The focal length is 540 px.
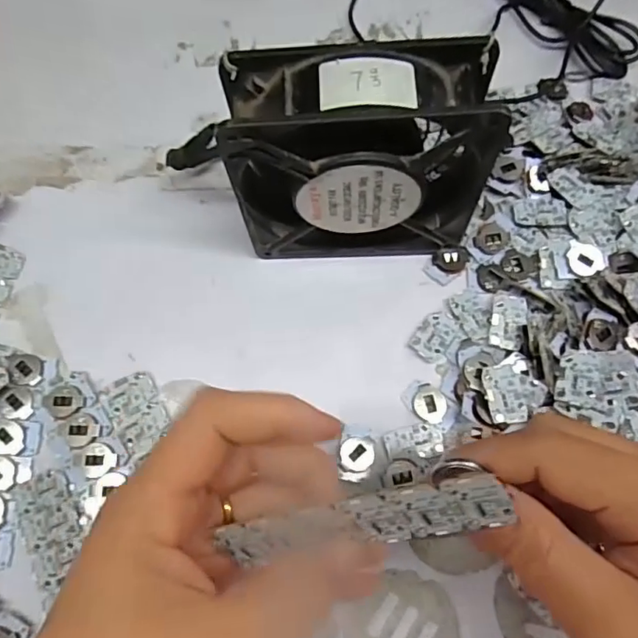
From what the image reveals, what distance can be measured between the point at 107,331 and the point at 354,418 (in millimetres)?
149

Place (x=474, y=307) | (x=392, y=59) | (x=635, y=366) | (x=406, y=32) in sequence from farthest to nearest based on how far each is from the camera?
(x=406, y=32)
(x=474, y=307)
(x=635, y=366)
(x=392, y=59)

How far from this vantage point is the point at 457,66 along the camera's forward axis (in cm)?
23.1

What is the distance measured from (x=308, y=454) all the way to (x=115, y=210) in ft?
0.714

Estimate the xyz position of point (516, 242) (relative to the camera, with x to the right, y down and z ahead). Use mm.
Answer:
(118, -45, 320)

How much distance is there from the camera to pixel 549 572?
0.545ft

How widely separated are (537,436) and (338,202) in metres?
0.142

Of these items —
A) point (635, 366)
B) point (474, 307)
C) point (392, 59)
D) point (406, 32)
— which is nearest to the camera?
point (392, 59)

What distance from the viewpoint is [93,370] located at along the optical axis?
0.297 m

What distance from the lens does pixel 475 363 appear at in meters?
0.291

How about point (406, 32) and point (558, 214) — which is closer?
point (558, 214)

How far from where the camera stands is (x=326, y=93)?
21.7cm

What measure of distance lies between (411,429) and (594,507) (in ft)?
0.398

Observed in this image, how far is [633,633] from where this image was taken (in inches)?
6.10

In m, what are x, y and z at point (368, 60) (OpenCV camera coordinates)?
(0.020, -0.107, 0.221)

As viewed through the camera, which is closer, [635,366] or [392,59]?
[392,59]

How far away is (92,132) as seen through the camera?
0.354m

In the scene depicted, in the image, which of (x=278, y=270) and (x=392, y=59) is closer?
(x=392, y=59)

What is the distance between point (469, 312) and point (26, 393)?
0.813 ft

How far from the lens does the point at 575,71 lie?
37.0cm

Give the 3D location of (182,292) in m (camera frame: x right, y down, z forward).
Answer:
(-0.081, -0.015, 0.317)

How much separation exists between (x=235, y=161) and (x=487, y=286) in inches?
6.43

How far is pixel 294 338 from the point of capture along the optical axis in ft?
1.016
